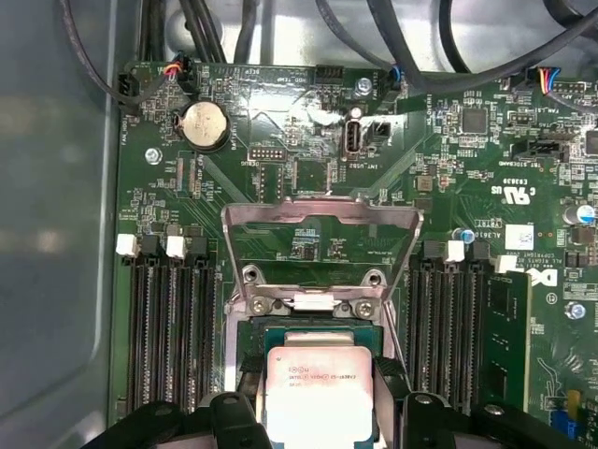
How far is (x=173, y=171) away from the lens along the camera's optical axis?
16.9 centimetres

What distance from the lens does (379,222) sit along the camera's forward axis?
0.170m

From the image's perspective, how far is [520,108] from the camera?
171 mm

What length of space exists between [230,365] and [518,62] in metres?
0.186

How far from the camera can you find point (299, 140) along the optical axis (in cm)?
17.0

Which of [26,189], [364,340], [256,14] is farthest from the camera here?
[256,14]

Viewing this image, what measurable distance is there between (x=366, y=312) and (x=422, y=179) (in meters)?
0.066

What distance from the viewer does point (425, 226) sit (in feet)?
0.562

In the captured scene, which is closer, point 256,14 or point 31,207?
point 31,207

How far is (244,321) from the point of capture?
0.167 metres

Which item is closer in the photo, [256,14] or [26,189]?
[26,189]

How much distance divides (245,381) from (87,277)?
0.080 m

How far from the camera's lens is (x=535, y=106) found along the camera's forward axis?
0.171 m

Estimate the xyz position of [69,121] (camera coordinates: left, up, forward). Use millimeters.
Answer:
(85, 40, 136)

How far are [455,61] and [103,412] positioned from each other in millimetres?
232

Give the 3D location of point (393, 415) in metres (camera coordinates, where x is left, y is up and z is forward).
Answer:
(-0.030, -0.058, 0.115)

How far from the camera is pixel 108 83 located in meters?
0.161

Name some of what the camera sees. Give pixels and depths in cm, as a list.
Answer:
- round silver coin battery (206, 125): 16.4 cm
- green motherboard (308, 187): 17.0 cm
- cpu (318, 384): 14.9 cm
